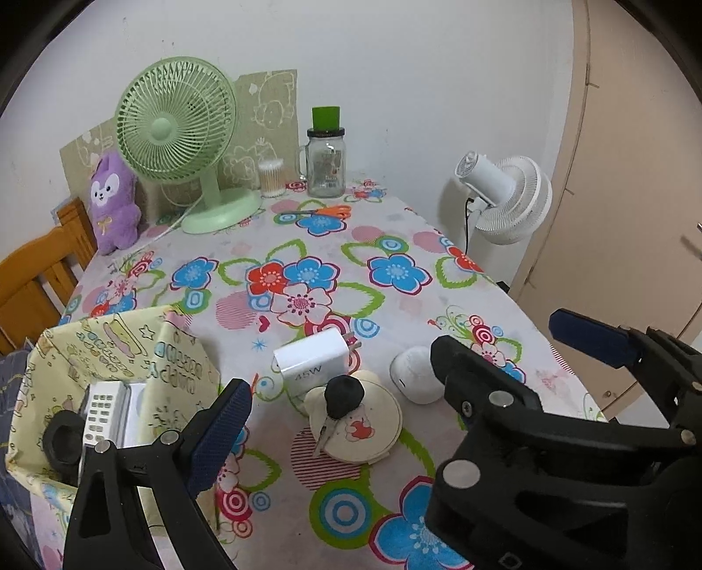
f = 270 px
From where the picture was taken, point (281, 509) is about 150 millimetres away.
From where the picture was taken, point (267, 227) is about 421 millimetres away.
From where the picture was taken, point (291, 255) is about 363 millimetres away.
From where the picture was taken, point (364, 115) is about 528 millimetres away.
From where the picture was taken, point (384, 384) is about 230 millimetres away.
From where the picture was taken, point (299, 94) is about 443 millimetres away.
